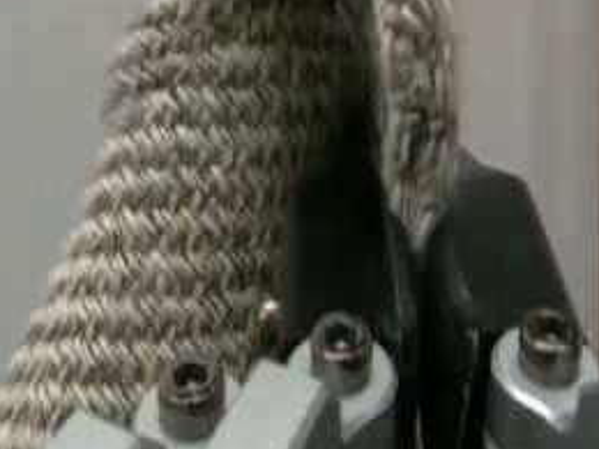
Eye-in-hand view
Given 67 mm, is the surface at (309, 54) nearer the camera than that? No
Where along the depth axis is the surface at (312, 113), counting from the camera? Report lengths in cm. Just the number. 13.0
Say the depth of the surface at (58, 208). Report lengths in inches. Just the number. 23.5
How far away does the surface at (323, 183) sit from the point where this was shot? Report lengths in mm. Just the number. 124
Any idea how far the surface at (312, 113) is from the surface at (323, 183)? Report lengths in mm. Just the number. 11
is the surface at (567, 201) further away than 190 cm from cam No
